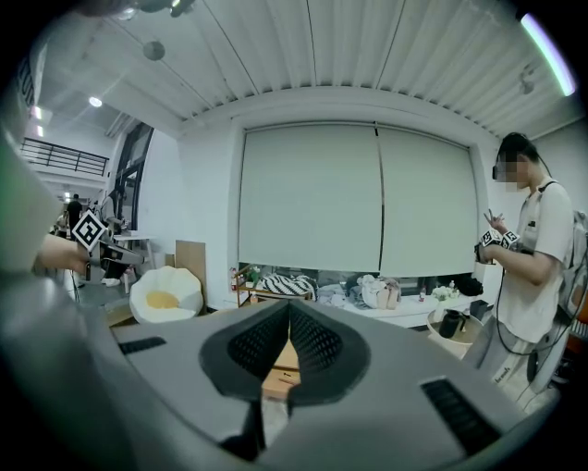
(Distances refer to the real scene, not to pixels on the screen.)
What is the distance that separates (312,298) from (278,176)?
1.39m

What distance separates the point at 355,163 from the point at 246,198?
1.40 meters

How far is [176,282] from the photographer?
1.46 metres

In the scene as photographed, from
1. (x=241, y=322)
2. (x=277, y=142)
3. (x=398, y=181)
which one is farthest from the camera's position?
(x=277, y=142)

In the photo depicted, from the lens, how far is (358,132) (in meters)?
1.41

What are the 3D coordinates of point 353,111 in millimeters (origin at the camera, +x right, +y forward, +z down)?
(714, 1261, -1469)

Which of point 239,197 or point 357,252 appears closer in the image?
point 357,252

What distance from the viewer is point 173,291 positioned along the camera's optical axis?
139.9 cm

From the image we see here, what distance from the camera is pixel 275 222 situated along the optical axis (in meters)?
1.65

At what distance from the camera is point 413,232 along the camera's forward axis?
1378 mm

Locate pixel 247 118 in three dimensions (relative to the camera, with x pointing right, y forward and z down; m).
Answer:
(-0.614, 1.475, -1.539)

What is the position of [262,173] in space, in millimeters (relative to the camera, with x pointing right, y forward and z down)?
(-399, 1647, -777)

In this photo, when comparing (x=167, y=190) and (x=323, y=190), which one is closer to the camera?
(x=323, y=190)

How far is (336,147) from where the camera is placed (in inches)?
57.86

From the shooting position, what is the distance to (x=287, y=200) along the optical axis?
1609 millimetres

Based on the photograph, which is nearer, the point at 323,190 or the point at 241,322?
the point at 241,322

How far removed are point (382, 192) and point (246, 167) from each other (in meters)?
1.71

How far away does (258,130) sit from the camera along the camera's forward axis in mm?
1621

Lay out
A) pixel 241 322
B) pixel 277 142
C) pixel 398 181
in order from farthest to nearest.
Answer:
pixel 277 142 → pixel 398 181 → pixel 241 322

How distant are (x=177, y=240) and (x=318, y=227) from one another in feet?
6.51

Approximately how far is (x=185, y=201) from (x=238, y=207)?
830 mm

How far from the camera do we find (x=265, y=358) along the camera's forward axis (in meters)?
0.07

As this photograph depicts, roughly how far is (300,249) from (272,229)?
0.41 m
